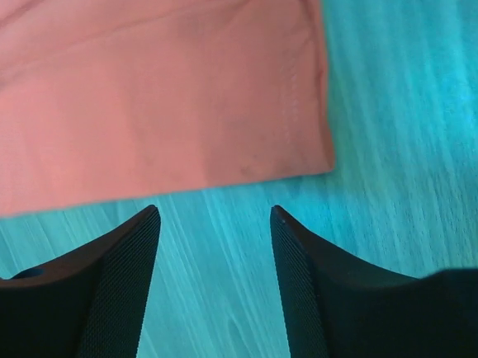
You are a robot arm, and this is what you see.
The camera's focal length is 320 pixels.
Q: Relative to where the hand is now, is the orange t-shirt at (142,94) left or right?
A. right
B. left
A: B. left
Q: What is the distance between the camera and the orange t-shirt at (142,94)?
A. 34.1 cm
B. 6.7 cm
C. 19.8 cm
D. 11.5 cm
A: C. 19.8 cm
